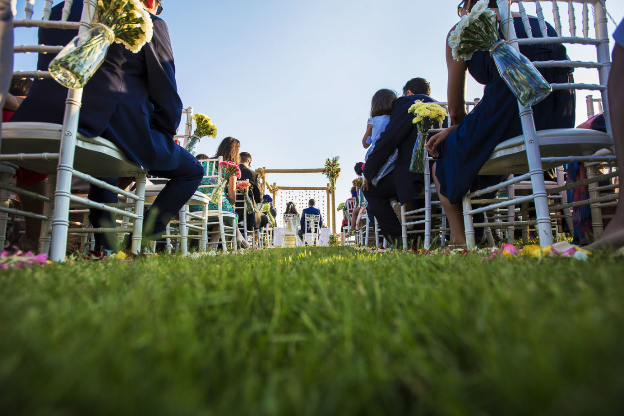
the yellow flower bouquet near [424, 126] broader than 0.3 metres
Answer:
No.
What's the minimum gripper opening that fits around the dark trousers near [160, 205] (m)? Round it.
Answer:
0.3 metres.
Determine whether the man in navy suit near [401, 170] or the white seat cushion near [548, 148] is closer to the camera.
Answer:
The white seat cushion.
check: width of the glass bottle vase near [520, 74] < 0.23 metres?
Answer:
Yes.
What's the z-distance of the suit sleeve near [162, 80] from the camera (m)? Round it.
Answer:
1.5 metres.
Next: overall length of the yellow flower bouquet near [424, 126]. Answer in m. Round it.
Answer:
0.4 metres.
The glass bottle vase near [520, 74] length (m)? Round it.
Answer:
0.2 metres.
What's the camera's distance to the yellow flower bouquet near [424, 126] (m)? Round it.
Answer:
1.9 metres.
